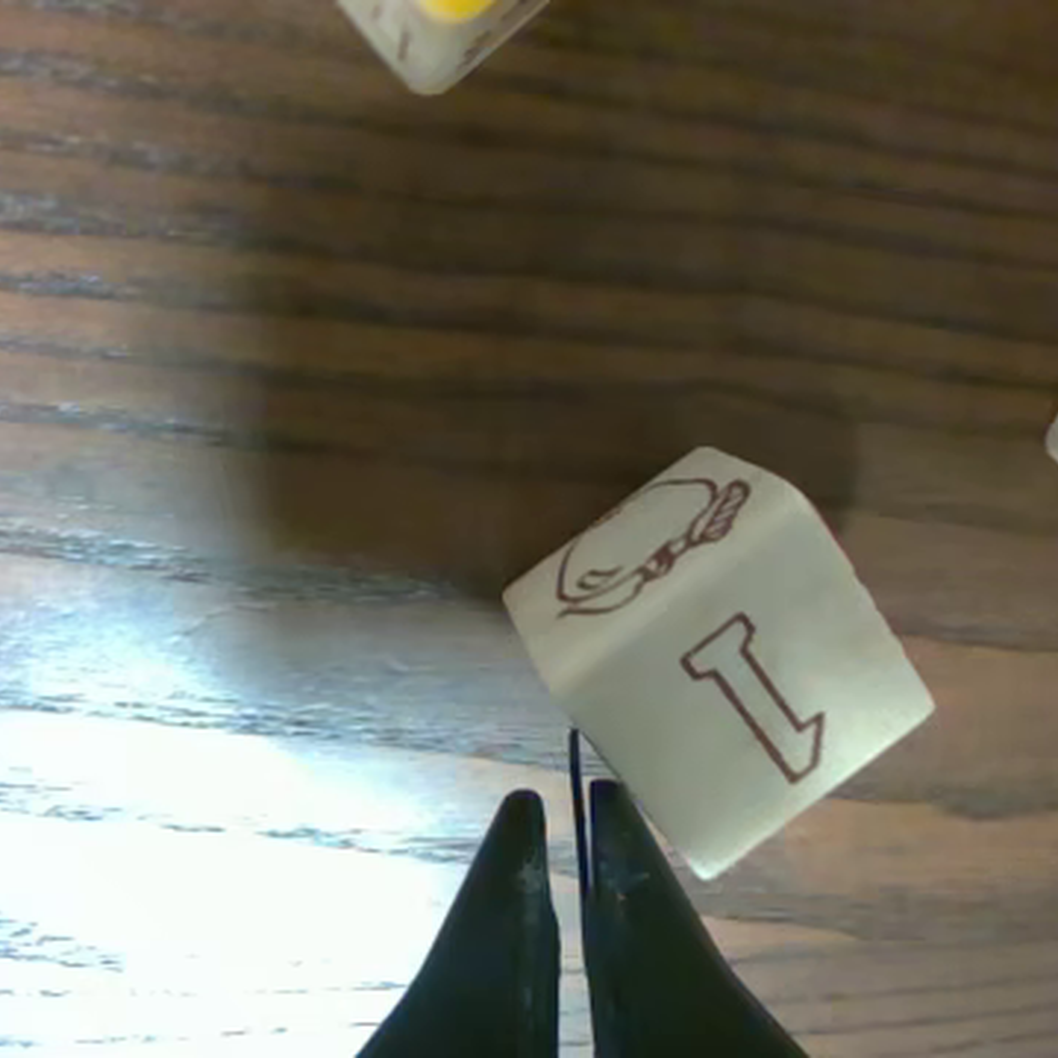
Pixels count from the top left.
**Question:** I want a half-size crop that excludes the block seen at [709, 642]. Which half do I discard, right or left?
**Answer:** right

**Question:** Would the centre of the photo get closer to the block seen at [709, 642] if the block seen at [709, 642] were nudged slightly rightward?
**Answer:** no

